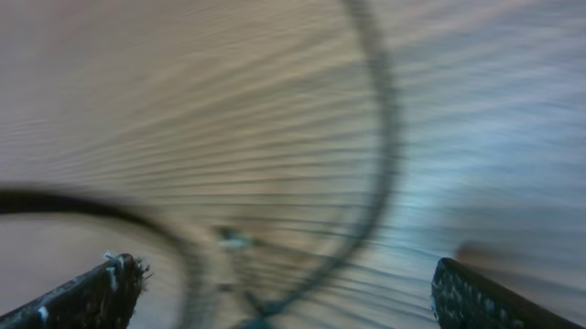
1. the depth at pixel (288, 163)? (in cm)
Depth: 17.4 cm.
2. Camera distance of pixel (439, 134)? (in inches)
Around 5.3 in.
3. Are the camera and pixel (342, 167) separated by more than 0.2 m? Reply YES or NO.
NO
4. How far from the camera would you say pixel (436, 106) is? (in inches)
Close to 5.5 in.
